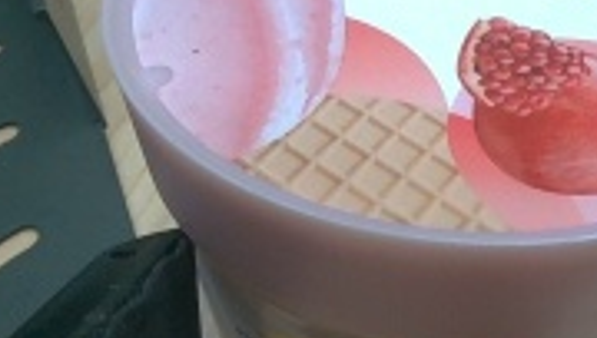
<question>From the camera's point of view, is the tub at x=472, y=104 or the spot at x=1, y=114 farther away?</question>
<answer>the spot at x=1, y=114</answer>
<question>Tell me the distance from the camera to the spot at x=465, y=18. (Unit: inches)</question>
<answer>~3.2 inches</answer>
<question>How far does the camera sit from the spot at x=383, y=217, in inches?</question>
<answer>~2.6 inches</answer>
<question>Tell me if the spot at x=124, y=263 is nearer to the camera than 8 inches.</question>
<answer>yes</answer>
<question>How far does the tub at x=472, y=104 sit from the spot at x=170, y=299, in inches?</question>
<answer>~1.7 inches</answer>
